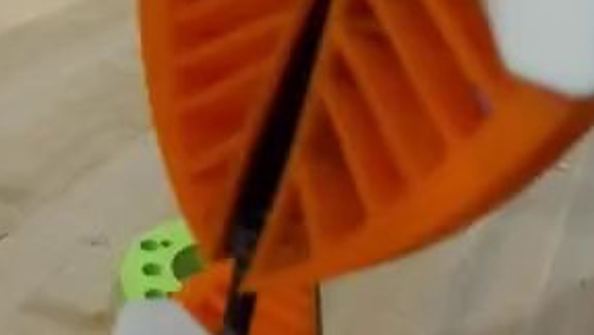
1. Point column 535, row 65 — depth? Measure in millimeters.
Maybe 102 millimeters.
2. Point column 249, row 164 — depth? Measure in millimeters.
Maybe 142 millimeters.
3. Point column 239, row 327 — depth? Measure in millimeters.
Maybe 109 millimeters.
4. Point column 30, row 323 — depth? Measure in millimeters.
Maybe 369 millimeters.
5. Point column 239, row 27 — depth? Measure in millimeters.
Maybe 144 millimeters.
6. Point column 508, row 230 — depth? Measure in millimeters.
Maybe 481 millimeters.
